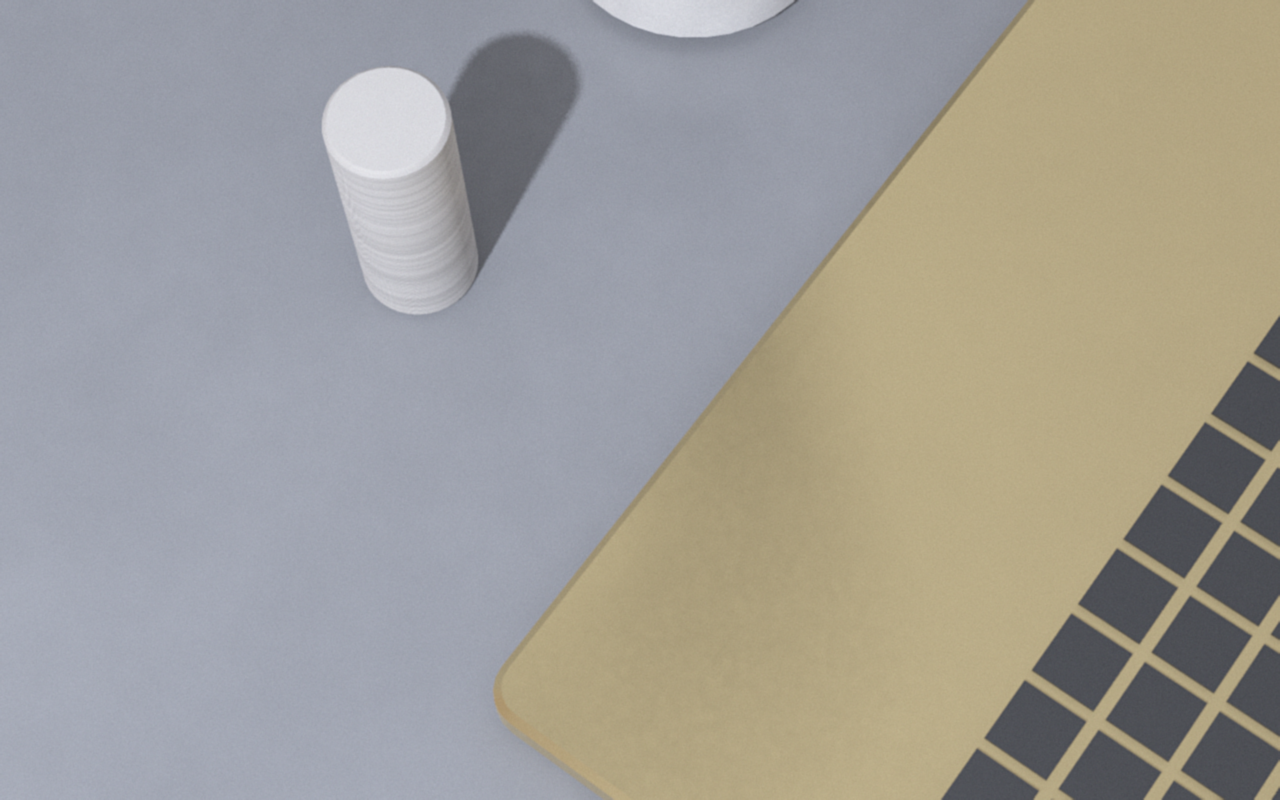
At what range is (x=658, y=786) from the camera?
0.51m

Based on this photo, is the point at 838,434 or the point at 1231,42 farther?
the point at 1231,42

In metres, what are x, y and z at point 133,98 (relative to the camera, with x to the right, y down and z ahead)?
(-0.128, -0.076, 0.591)

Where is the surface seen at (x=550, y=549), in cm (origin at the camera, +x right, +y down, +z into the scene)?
(-2.1, 3.5, 54.0)

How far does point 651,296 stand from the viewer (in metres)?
0.57

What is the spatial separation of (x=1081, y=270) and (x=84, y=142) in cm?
24.9

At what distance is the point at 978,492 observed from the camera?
530mm

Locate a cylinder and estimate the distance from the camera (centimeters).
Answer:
[402, 187], 50.7 centimeters

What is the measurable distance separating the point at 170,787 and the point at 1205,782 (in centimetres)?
22.7

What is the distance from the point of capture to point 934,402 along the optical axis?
0.54 meters

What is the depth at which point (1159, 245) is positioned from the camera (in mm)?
555

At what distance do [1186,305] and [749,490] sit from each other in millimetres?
113

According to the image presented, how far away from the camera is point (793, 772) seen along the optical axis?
0.51 metres

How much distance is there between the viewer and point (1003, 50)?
57.7 cm

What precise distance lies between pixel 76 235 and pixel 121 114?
0.04 meters

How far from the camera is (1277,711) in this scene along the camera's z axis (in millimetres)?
507

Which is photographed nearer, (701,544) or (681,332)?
(701,544)
